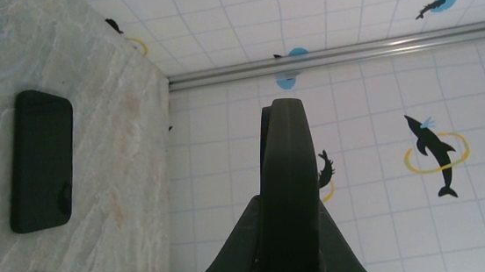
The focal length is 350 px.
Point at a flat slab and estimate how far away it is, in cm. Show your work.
Position in the image: (42, 162)
Edges: (40, 230), (45, 93)
Span in pixels = √((45 − 40)² + (230 − 93)²) = 137 px
Physical span ≈ 14.9 cm
Distance from the camera = focal length × physical span ÷ span in pixels = 350 × 14.9 ÷ 137 = 38.1 cm
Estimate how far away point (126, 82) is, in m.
0.601
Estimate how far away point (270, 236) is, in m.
0.069
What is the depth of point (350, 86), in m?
0.799
